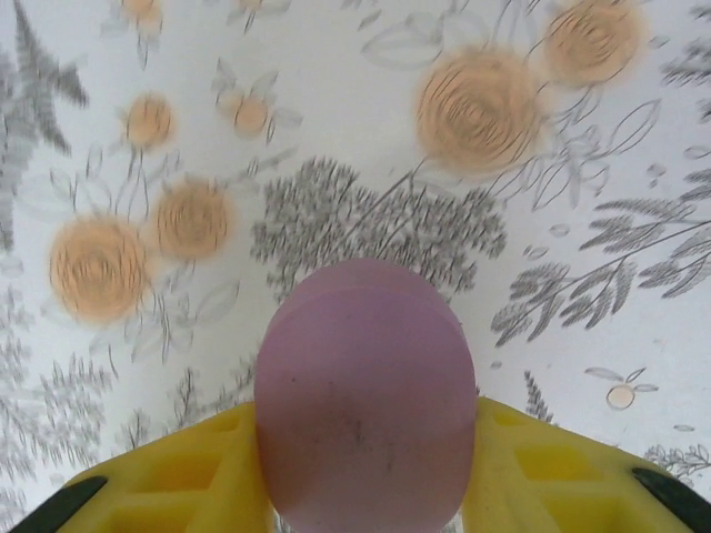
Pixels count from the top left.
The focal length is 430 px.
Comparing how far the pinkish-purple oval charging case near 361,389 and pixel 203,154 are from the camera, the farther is pixel 203,154.
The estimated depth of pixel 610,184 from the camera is 0.14 m.
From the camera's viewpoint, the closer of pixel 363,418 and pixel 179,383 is pixel 363,418.
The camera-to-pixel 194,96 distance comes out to 0.15 m.
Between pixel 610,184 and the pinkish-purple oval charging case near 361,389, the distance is 0.11 m.
